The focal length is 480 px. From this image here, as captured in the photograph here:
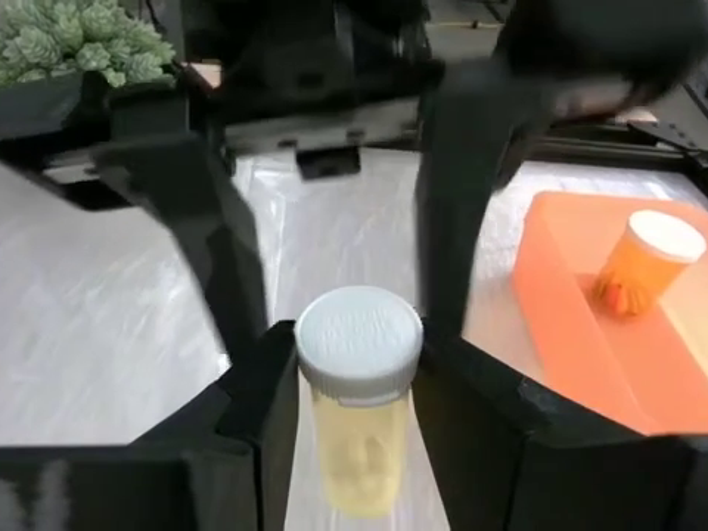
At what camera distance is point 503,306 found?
34.8cm

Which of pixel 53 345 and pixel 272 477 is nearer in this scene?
pixel 272 477

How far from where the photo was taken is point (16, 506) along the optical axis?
35 millimetres

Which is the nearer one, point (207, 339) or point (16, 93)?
point (16, 93)

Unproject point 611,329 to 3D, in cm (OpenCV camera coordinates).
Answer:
(17.5, 4.4, 34.4)

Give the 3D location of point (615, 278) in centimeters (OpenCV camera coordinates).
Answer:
(17.9, 0.8, 34.6)

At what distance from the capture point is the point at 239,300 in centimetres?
11.0

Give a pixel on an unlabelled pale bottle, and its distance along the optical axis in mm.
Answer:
(357,398), 88 mm

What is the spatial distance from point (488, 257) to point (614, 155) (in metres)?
0.232

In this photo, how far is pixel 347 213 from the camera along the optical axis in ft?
1.305

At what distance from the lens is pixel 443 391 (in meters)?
0.088

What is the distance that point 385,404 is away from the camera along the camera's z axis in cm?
9.0

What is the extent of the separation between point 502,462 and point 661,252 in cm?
30.1

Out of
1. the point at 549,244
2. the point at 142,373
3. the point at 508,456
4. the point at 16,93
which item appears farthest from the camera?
the point at 549,244

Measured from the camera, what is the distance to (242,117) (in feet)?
0.445

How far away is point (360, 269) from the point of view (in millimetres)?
354

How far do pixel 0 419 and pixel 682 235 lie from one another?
0.410 m

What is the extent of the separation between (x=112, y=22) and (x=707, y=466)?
1.263ft
